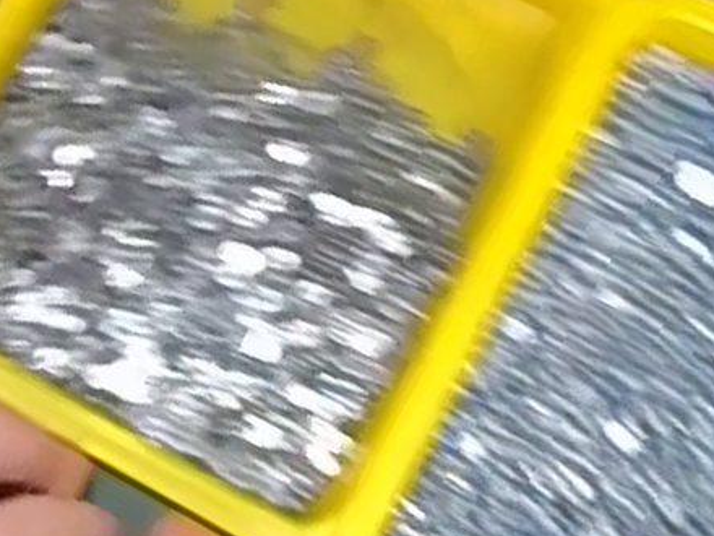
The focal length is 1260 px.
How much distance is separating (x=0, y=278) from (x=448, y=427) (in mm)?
141

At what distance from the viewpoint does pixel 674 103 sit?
0.43 meters

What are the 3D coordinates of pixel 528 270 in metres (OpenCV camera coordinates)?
(0.049, 0.001, 0.404)

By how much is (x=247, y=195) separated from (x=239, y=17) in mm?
63

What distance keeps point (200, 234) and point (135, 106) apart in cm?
4.8

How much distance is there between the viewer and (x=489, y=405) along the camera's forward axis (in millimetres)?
386

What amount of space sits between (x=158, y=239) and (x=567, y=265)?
4.90 inches

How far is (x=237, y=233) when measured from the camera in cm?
39.6

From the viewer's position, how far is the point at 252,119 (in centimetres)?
40.6

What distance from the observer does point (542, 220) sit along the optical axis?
0.41 meters

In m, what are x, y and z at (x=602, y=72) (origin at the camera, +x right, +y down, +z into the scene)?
(0.073, -0.061, 0.422)

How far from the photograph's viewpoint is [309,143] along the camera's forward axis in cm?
40.6

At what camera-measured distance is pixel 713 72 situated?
1.427 ft

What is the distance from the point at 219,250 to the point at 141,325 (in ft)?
0.11

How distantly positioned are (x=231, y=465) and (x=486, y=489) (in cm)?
7.3

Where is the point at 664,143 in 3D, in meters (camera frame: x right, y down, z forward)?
(0.092, -0.039, 0.425)

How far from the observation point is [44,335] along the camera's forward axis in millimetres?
377

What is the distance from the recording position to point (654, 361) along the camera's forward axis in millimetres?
398
